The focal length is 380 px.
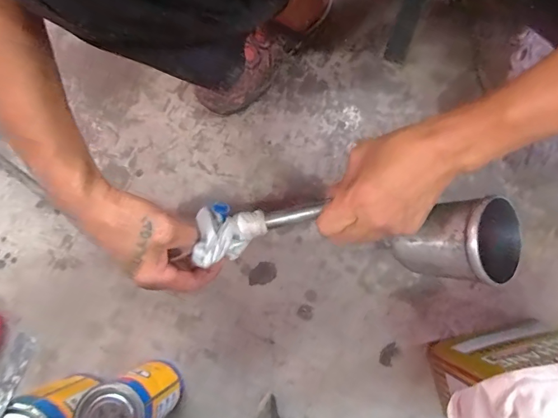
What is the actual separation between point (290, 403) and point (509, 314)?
0.32 m

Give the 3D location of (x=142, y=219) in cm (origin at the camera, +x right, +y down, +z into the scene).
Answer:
(-11.8, 0.9, 34.0)

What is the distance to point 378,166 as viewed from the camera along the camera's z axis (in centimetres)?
31.3

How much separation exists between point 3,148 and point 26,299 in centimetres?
23.4

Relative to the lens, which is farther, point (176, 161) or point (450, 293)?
point (176, 161)

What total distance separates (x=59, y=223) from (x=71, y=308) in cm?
12.4

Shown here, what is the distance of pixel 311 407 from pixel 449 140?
1.266ft

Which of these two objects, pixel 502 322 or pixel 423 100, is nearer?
pixel 502 322

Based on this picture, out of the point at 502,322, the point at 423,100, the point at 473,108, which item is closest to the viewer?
the point at 473,108

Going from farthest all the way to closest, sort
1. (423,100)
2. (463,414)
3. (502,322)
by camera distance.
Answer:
(423,100), (502,322), (463,414)

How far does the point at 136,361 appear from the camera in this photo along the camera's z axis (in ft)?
1.73

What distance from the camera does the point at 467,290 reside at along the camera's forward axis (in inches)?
20.06

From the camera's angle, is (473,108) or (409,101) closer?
(473,108)

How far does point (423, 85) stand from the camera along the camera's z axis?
1.900 feet

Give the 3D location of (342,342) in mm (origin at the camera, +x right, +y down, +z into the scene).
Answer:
(88, 183, 514)

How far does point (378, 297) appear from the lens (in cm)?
52.4

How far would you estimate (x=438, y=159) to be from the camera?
1.012ft

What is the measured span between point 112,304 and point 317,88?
0.44 meters

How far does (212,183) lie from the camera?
1.882ft

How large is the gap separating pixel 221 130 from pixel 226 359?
1.089 ft

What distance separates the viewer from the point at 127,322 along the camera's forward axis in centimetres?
54.3

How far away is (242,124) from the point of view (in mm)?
591

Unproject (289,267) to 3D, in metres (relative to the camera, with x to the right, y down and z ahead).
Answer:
(0.016, 0.084, 0.543)
